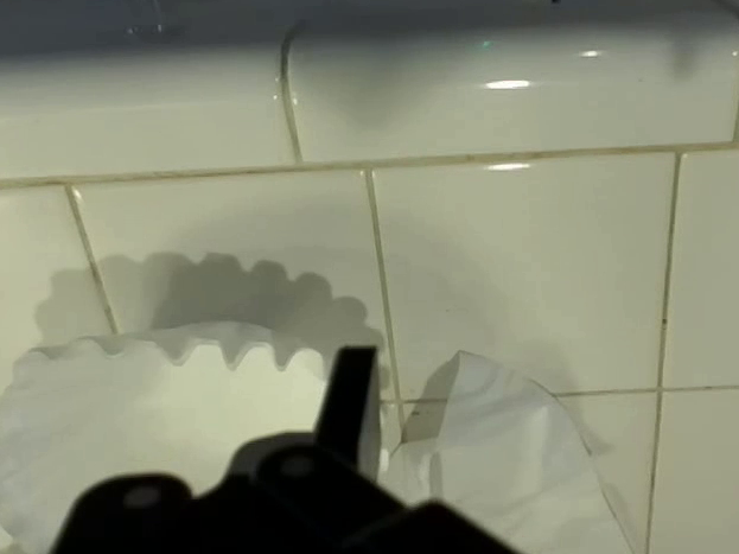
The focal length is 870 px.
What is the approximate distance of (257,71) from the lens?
306mm

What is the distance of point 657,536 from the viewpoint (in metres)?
0.41

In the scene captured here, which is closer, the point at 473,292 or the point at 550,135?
the point at 550,135

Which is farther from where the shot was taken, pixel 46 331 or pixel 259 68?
pixel 46 331

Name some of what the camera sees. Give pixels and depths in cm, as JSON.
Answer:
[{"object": "counter", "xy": [516, 121], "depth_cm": 30.1}, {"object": "filter", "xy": [125, 428], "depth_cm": 31.0}]

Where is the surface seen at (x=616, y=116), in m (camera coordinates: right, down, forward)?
(0.086, -0.056, 0.295)

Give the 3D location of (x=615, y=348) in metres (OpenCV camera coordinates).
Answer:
(0.101, 0.029, 0.349)

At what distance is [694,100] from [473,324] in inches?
4.78

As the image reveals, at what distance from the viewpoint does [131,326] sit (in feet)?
1.20

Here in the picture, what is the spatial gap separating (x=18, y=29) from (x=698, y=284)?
0.28m

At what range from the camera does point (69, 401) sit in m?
0.30

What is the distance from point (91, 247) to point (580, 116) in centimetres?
19.1

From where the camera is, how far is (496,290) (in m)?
0.34

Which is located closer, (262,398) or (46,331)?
(262,398)

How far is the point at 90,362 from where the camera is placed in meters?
0.30

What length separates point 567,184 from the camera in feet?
1.02

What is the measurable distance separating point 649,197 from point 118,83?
0.634ft

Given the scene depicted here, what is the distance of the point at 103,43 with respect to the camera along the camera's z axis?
12.89 inches
